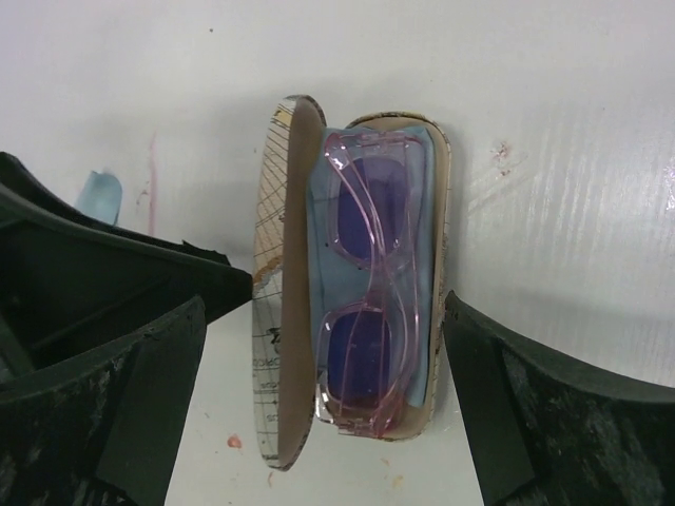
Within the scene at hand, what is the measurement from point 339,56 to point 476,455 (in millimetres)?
199

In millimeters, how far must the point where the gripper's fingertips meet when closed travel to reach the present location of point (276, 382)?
35

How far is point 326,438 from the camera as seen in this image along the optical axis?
24.3 centimetres

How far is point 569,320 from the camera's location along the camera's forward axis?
179mm

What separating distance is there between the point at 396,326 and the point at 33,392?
135mm

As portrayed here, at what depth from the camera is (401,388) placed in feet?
0.619

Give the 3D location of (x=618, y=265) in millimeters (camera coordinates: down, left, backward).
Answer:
(4, -115, -169)

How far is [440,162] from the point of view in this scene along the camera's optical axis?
6.70 inches

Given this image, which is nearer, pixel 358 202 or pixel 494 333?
pixel 494 333

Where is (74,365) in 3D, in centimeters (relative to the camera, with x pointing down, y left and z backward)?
(2.4, 5.8, -9.0)

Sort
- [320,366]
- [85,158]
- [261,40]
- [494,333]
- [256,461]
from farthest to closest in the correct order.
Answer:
[85,158] → [256,461] → [261,40] → [320,366] → [494,333]

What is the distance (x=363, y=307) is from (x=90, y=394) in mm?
119

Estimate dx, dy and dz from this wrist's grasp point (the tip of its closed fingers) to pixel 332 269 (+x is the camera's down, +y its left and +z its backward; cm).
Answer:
(-1.3, -0.3, -3.7)

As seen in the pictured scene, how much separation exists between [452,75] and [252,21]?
0.429 ft

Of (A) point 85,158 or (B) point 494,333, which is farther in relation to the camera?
(A) point 85,158

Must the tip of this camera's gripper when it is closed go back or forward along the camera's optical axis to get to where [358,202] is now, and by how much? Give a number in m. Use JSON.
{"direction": "forward", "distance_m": 0.030}

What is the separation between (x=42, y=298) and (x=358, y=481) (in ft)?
0.611

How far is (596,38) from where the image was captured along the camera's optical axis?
6.58 inches

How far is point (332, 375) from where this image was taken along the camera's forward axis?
196 mm

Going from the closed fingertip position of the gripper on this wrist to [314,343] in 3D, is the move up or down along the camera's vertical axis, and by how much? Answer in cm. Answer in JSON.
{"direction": "down", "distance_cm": 2.1}

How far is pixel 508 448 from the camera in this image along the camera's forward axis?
9.3cm

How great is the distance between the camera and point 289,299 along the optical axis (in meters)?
0.163

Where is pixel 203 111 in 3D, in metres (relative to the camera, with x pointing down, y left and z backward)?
(-0.095, 0.090, -0.271)

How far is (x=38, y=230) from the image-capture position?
138 millimetres

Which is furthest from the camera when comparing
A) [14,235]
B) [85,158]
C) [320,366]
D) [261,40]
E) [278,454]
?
[85,158]
